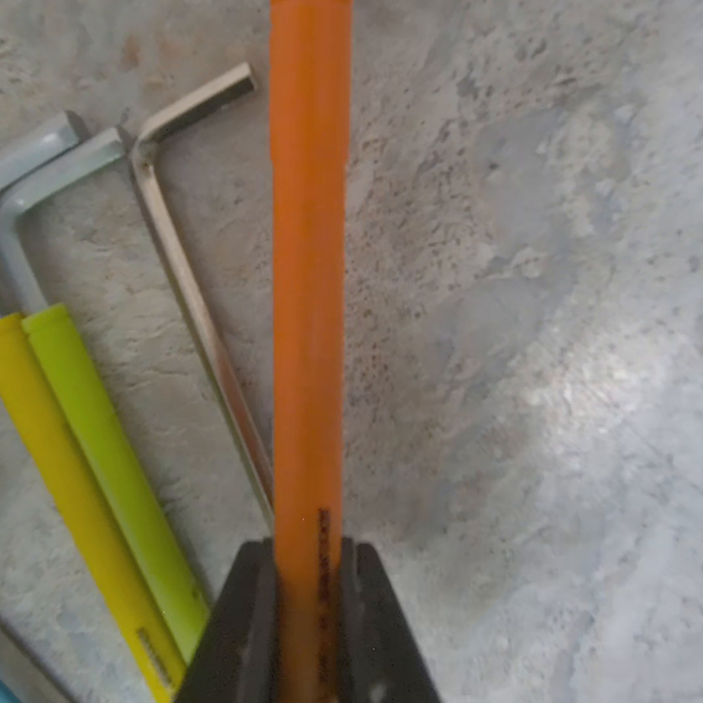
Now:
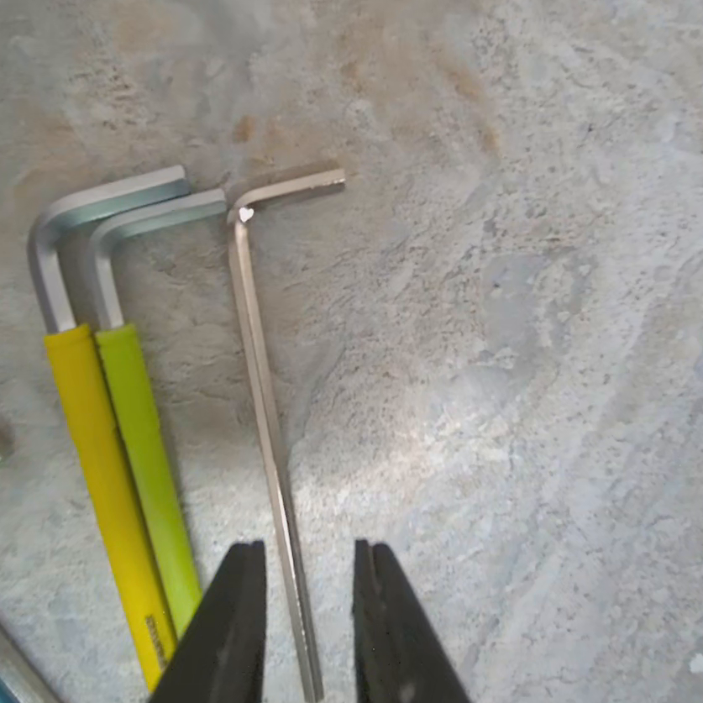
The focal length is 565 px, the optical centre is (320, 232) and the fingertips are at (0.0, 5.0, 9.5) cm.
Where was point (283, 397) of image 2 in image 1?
[246, 362]
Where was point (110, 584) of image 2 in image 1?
[100, 594]
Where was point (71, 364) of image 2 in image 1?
[3, 359]
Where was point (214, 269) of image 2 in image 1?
[137, 225]
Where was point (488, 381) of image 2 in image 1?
[509, 299]
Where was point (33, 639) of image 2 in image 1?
[51, 655]
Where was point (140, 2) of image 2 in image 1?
out of view
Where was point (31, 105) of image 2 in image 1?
out of view
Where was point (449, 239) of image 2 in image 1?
[413, 119]
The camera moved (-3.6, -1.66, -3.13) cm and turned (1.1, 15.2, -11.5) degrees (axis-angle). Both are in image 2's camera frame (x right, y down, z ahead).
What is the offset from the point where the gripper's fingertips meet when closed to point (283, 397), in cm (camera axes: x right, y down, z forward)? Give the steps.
Match in image 1: (246, 362)
Lens distortion: small
Without the rotation = (246, 362) rotated by (-1.1, -15.2, 11.5) degrees = (56, 350)
Disparity in x = 56 - 283 = -227 px
Pixels from centre = 56 - 320 = -264 px
Depth = (focal length * move right - pixels from centre * move ahead) / disparity = (565 * (-3.6) - (-264) * (-3.13)) / (-227) = (-2034 - 826.32) / (-227) = -2860.32 / (-227) = 12.6 cm
Right of the camera ≈ -0.8 cm
Down from the camera ≈ 3.4 cm
From the fingertips = (right, down, depth) - fingertips = (-0.8, 3.4, 12.6) - (0.0, 5.0, 9.5) = (-0.8, -1.6, 3.1) cm
Is that point where the fingertips would close? no
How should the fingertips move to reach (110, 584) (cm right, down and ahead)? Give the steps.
Match in image 1: (100, 594)
Lens distortion: small
Without the rotation = (100, 594) rotated by (-1.1, -15.2, 11.5) degrees = (-191, 599)
Disparity in x = -191 - 110 = -301 px
Pixels from centre = -191 - 320 = -511 px
Depth = (focal length * move right - pixels from centre * move ahead) / disparity = (565 * (-3.6) - (-511) * (-3.13)) / (-301) = (-2034 - 1599.43) / (-301) = -3633.43 / (-301) = 12.1 cm
Right of the camera ≈ -4.5 cm
Down from the camera ≈ 7.1 cm
From the fingertips = (right, down, depth) - fingertips = (-4.5, 7.1, 12.1) - (0.0, 5.0, 9.5) = (-4.5, 2.1, 2.6) cm
Is that point where the fingertips would close? no
